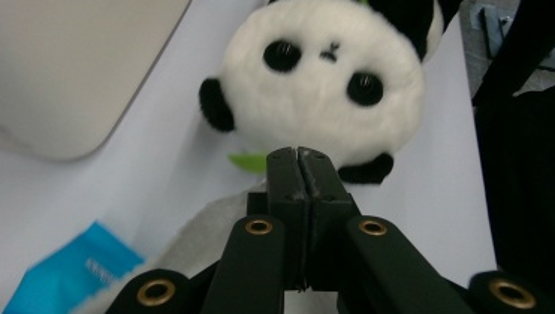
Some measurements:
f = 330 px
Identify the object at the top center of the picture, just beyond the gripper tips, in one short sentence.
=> It is a plush panda.
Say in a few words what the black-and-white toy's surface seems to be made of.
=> soft, fuzzy plush fabric
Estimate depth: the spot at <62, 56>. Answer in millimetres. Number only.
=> 182
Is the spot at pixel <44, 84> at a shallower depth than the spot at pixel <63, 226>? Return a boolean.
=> True
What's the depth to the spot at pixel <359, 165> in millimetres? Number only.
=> 204
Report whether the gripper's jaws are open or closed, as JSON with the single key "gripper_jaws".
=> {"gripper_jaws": "closed"}
